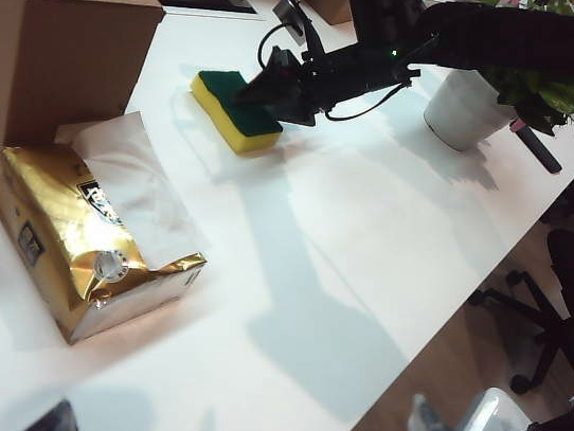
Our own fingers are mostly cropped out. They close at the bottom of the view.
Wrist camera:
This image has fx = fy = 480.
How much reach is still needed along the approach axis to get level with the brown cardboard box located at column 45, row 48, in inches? 9.7 in
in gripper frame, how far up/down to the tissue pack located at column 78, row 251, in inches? down 3.5 in
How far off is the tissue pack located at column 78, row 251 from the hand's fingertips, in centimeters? 25.9 cm
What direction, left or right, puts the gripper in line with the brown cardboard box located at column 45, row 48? left
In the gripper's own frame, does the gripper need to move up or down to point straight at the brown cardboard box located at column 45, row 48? up
